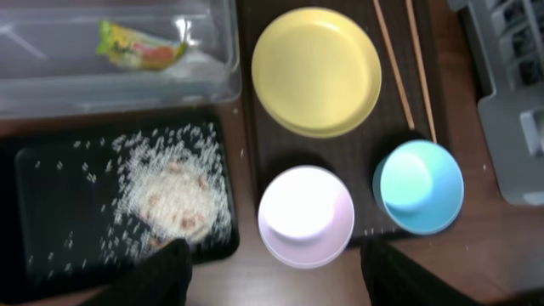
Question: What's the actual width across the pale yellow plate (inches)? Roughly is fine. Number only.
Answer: 7

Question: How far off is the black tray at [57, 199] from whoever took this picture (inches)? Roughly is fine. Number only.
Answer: 13

